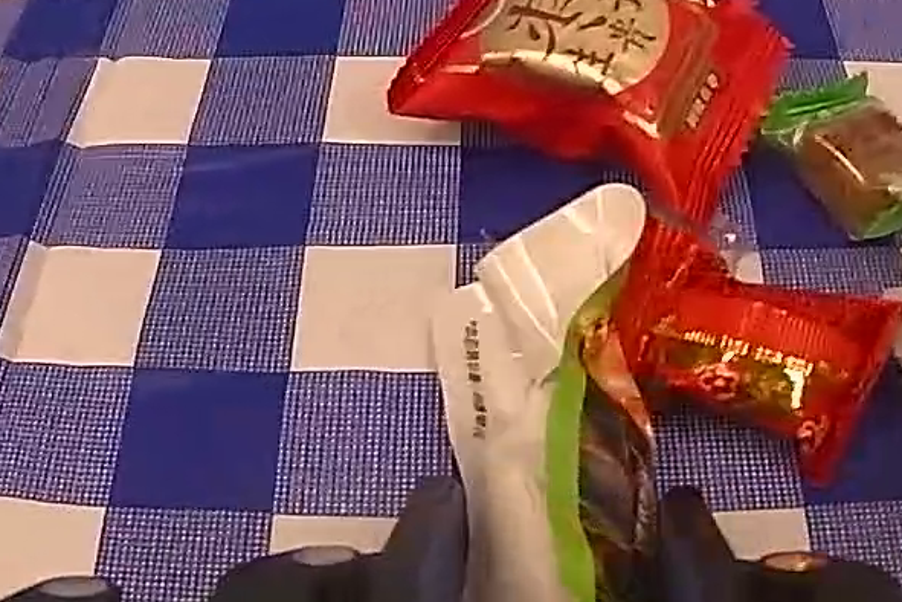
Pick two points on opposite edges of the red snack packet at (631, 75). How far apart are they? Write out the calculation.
True size ≈ 6.4 cm
Edge pixels: (451, 11), (757, 121)
Size in pixels = sqrt((757 - 451)^2 + (121 - 11)^2) = 325 px
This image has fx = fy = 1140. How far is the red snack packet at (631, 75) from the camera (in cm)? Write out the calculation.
Depth = focal length * true size / size in pixels = 1140 * 6.4 / 325 = 22.4 cm
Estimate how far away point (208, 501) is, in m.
0.173
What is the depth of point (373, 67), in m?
0.241
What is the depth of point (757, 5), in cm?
26.2
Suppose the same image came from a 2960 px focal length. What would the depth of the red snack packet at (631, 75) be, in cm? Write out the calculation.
Depth = focal length * true size / size in pixels = 2960 * 6.4 / 325 = 58.3 cm
